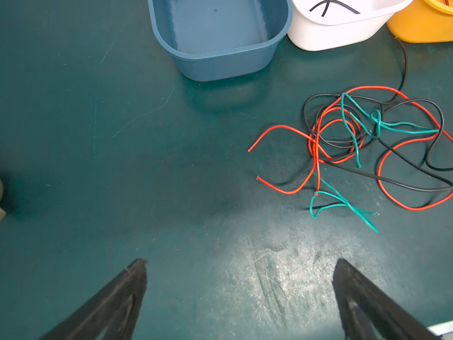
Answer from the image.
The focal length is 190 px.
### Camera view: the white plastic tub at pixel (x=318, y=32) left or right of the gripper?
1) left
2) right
2

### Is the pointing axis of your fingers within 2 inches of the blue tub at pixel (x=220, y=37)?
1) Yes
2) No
2

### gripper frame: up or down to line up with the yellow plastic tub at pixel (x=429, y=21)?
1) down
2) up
2

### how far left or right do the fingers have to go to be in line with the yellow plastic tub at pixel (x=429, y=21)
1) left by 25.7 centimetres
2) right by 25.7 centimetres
2

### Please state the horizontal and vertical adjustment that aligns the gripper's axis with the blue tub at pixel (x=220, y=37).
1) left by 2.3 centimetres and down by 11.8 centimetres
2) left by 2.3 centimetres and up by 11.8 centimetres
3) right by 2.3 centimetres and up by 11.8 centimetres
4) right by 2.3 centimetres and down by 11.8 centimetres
2

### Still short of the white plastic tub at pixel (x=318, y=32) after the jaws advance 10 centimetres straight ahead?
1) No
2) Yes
2

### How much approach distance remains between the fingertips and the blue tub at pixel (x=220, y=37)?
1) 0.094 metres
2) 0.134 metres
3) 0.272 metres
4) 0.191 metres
3

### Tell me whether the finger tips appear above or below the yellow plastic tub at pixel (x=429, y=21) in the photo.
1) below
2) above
1

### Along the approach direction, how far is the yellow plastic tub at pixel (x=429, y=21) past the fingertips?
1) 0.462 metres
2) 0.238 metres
2

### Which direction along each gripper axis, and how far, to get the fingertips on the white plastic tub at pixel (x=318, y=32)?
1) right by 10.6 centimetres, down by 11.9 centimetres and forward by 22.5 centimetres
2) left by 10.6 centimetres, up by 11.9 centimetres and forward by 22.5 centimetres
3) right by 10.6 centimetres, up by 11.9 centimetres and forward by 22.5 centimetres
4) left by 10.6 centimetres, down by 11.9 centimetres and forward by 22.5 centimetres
3

